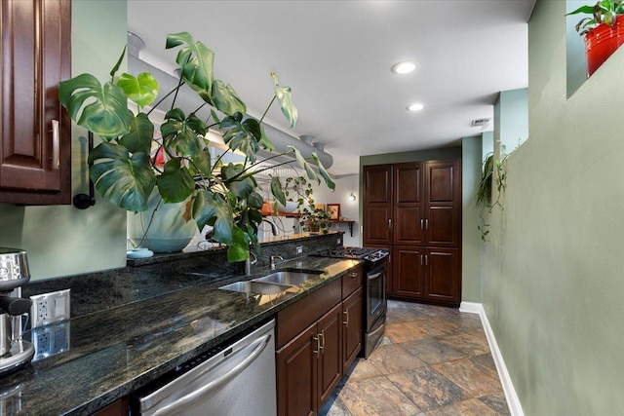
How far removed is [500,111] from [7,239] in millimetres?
3419

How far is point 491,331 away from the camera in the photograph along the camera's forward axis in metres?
3.06

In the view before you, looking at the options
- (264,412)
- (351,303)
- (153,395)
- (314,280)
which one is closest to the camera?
(153,395)

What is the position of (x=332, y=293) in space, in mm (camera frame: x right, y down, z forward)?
(156, 638, 2135)

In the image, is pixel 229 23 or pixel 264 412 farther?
pixel 229 23

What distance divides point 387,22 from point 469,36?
57 cm

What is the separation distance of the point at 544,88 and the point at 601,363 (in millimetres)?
1279

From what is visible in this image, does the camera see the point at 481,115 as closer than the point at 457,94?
No

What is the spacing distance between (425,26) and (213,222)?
1.68 m

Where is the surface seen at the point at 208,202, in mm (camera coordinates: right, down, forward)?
(-451, -25, 1248)

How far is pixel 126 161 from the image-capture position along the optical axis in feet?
3.50

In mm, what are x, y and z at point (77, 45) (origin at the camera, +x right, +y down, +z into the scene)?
(-988, -686, 1210)

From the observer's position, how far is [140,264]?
56.2 inches

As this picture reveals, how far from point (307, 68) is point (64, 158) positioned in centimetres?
174

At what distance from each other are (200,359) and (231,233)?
1.64 ft

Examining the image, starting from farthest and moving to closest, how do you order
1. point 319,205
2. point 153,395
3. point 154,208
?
1. point 319,205
2. point 154,208
3. point 153,395

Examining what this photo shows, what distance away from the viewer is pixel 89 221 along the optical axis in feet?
4.15

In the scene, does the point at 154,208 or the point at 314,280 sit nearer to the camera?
the point at 154,208

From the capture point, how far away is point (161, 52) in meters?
1.98

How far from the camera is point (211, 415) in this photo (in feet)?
3.26

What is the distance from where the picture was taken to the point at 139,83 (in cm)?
109

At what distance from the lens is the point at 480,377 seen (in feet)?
8.09

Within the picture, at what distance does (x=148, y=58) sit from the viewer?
2.08 m
